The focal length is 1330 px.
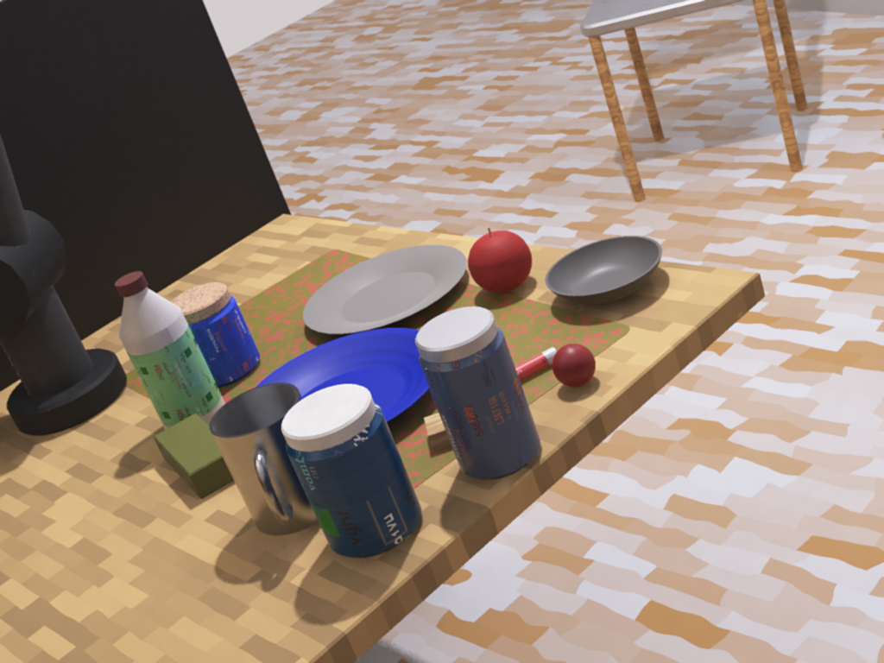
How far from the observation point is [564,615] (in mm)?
2009

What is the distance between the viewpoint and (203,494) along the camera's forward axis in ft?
4.124

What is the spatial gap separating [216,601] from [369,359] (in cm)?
36.0

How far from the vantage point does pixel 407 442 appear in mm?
1225

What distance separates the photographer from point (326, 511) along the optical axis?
1064mm

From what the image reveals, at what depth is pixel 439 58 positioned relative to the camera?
16.504 feet

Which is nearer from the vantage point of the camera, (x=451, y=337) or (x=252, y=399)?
(x=451, y=337)

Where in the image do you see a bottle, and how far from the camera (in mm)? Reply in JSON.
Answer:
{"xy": [165, 354], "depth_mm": 1341}

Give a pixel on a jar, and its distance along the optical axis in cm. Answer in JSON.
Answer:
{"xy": [477, 393], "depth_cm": 108.0}

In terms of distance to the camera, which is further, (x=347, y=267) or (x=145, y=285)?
(x=347, y=267)

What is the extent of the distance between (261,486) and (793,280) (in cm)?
181.2

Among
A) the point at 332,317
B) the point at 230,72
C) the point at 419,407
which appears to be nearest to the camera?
the point at 419,407

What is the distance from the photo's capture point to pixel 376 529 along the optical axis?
3.499ft

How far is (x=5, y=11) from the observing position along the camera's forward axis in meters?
1.601

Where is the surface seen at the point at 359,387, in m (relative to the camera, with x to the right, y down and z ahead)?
(-0.067, 0.045, 1.077)

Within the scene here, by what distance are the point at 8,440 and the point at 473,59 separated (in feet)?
11.711

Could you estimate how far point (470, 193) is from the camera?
3681mm

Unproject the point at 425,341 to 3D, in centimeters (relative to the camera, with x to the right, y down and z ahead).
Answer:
(-1.4, 0.8, 108.7)

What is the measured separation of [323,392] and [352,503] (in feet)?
0.321
